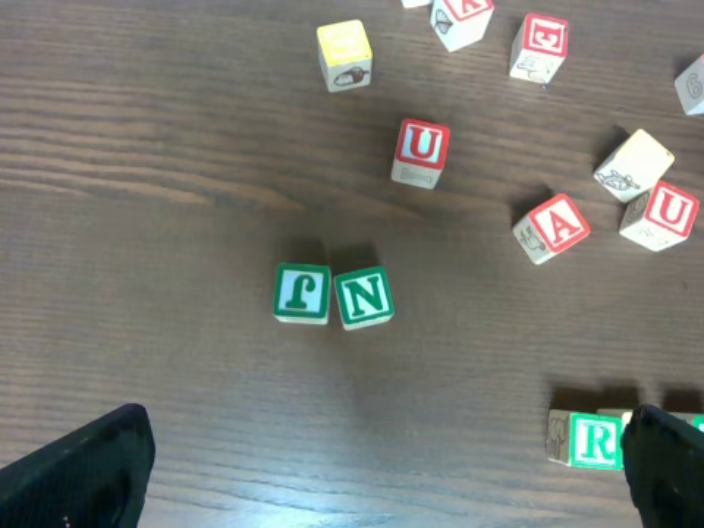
Which side of the green-lettered cube at pixel (302, 279) needs a block so the red-lettered cube at pixel (550, 229) can't slide sideways into it, right or left, from the camera's view?
right
In a photo editor, should I drag the red-lettered cube at pixel (550, 229) left or right to bring it horizontally closer to the green-lettered cube at pixel (302, 279)?
left
With a gradient filter shading the upper part of the frame, which of the yellow block at pixel (342, 37) or the green-lettered cube at pixel (302, 279) receives heavier shading?
the yellow block
